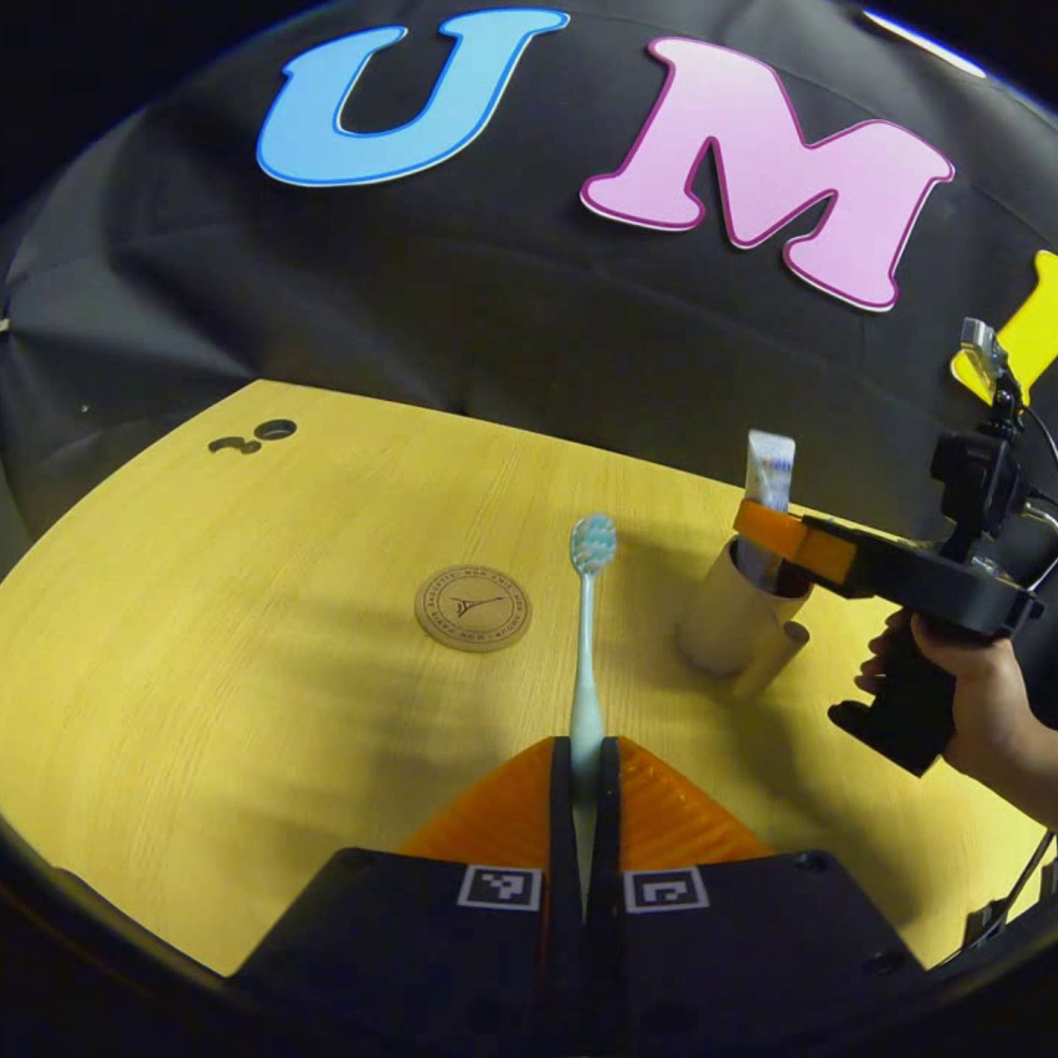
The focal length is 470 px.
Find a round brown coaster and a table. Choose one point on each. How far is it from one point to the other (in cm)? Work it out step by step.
Round brown coaster: pixel (473, 609), depth: about 34.8 cm
Table: pixel (210, 707), depth: about 20.9 cm
Difference across the image: about 16.4 cm
Depth difference = 34.8 - 20.9 = 13.9 cm
Total distance = sqrt(difference across the image^2 + depth difference^2) = sqrt(16.4^2 + 13.9^2) = 21.5 cm
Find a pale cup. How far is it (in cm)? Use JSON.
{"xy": [731, 623], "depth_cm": 32.0}
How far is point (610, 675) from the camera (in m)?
0.327
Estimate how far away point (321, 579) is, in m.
0.326
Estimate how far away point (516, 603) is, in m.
0.365
